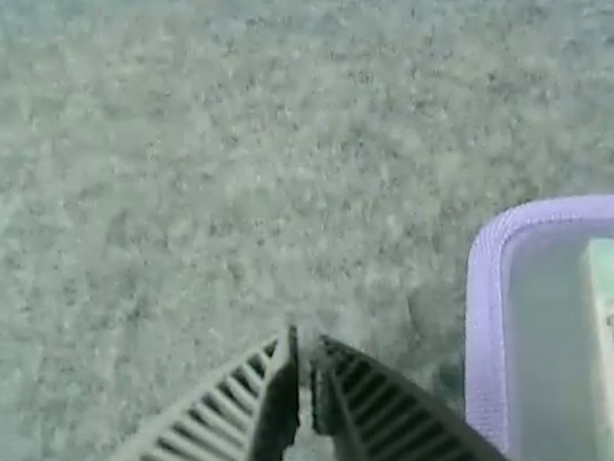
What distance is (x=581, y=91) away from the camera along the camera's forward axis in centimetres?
23.6

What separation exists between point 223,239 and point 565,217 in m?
0.111

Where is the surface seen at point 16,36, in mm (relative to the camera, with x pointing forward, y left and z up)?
(291, 124, 83)

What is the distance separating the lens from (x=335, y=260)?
20.9 centimetres

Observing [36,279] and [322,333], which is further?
[36,279]

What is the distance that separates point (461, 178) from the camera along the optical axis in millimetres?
221

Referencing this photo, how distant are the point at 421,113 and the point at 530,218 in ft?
0.202

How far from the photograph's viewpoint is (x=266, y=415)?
10.5 cm

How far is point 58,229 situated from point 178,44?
0.095 meters

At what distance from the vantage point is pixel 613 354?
0.591 feet

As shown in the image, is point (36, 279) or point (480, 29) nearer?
point (36, 279)

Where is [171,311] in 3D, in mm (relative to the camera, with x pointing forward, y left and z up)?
(206, 42, -25)

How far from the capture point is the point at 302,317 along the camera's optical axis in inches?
7.84

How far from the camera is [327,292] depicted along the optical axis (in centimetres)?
20.3

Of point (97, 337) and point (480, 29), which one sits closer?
point (97, 337)

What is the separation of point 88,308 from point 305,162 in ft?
0.284

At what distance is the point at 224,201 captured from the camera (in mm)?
228

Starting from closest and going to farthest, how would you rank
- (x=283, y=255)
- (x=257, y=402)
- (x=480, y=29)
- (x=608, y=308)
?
(x=257, y=402), (x=608, y=308), (x=283, y=255), (x=480, y=29)

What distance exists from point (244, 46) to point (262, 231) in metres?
0.092

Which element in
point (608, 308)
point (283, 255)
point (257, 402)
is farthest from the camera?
point (283, 255)

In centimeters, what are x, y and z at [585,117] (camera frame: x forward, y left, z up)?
(22.9, -10.0, 4.0)

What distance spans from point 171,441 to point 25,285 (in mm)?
141

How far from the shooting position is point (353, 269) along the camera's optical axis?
0.676ft
